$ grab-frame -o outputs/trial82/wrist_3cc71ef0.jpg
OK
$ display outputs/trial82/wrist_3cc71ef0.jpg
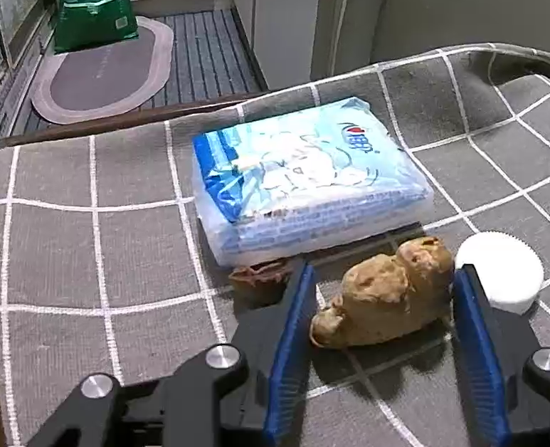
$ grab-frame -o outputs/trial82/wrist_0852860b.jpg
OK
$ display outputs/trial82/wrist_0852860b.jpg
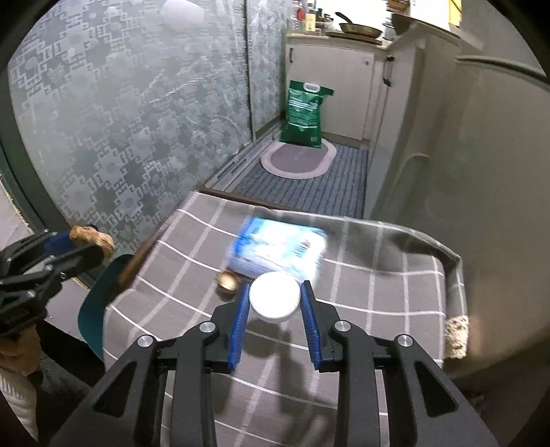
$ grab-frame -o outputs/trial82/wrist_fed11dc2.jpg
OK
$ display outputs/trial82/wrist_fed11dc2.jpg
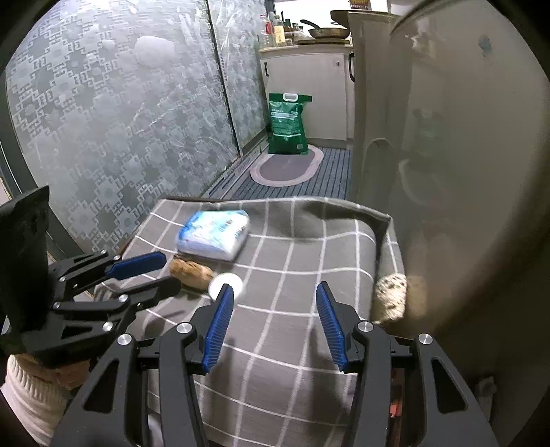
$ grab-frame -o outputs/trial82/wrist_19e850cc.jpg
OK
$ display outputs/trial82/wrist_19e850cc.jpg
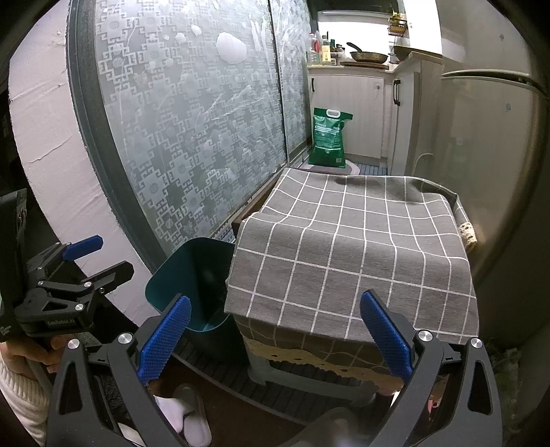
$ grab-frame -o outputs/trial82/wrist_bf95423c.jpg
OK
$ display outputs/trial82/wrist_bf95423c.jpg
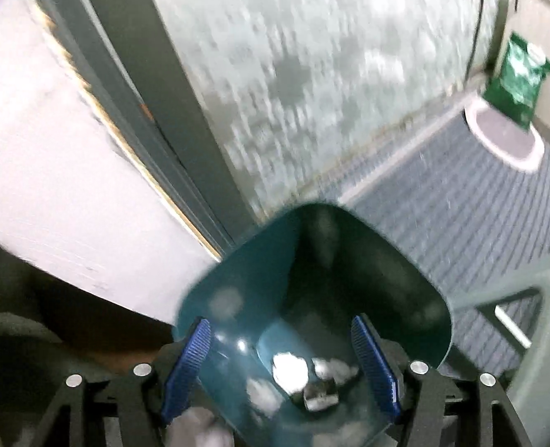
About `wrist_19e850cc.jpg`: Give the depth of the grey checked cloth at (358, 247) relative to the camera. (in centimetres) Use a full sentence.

From where the picture was taken, the grey checked cloth at (358, 247) is about 19.4 centimetres away.

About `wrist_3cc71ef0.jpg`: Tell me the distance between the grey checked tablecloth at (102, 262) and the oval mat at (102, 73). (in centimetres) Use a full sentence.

The distance separating the grey checked tablecloth at (102, 262) and the oval mat at (102, 73) is roughly 107.3 centimetres.

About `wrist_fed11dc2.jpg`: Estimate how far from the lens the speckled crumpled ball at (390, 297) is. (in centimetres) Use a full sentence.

The depth at the speckled crumpled ball at (390, 297) is 14.6 centimetres.

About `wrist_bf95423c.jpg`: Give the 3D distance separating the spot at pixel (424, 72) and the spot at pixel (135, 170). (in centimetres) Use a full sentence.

Between the spot at pixel (424, 72) and the spot at pixel (135, 170), the distance is 60.2 centimetres.

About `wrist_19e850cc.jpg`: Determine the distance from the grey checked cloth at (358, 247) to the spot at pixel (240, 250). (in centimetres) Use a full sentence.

The straight-line distance between the grey checked cloth at (358, 247) and the spot at pixel (240, 250) is 12.2 centimetres.

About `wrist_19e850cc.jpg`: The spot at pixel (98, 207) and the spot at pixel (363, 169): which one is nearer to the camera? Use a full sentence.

Of the spot at pixel (98, 207) and the spot at pixel (363, 169), the camera is closer to the spot at pixel (98, 207).

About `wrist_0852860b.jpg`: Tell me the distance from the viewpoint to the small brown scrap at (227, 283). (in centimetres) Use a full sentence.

From where the picture was taken, the small brown scrap at (227, 283) is about 16.2 centimetres away.

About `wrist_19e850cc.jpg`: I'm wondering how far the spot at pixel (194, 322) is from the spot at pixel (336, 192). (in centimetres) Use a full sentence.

The distance of the spot at pixel (336, 192) from the spot at pixel (194, 322) is about 54.6 centimetres.

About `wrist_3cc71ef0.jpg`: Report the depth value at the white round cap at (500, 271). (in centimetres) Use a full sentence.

The white round cap at (500, 271) lies at roughly 12.4 centimetres from the camera.

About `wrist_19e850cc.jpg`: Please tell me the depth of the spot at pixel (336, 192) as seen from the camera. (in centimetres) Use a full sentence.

The spot at pixel (336, 192) lies at roughly 30.9 centimetres from the camera.

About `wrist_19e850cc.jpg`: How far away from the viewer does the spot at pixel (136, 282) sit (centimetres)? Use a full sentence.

As far as I can tell, the spot at pixel (136, 282) is 43.5 centimetres from the camera.

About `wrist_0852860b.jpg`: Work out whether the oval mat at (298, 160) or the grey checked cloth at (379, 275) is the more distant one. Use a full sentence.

Looking at the oval mat at (298, 160) and the grey checked cloth at (379, 275), the one further back is the oval mat.

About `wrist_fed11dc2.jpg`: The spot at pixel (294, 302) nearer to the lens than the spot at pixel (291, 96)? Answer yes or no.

Yes.

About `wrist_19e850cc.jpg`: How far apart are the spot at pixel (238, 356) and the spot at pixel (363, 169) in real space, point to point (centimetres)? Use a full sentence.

Measured in 3D, the distance from the spot at pixel (238, 356) to the spot at pixel (363, 169) is 138.1 centimetres.

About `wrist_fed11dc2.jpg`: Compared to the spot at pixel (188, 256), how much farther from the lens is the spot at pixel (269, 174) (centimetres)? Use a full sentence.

Along the optical axis, the spot at pixel (269, 174) lies beyond the spot at pixel (188, 256) by 96.4 centimetres.

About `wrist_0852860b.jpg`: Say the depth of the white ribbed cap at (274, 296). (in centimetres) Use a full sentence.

As far as I can tell, the white ribbed cap at (274, 296) is 11.5 centimetres from the camera.

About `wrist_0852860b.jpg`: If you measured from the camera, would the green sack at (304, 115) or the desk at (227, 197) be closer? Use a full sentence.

Checking the green sack at (304, 115) against the desk at (227, 197), the one with less depth is the desk.

